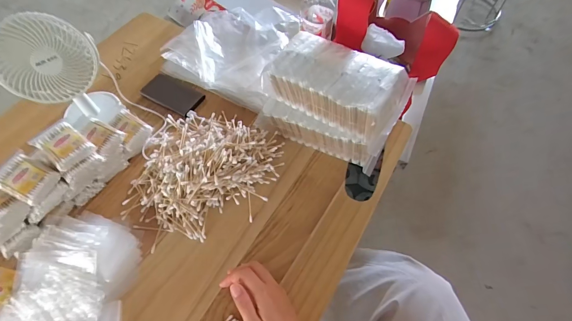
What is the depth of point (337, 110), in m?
0.485
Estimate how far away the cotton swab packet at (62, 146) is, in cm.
48.1
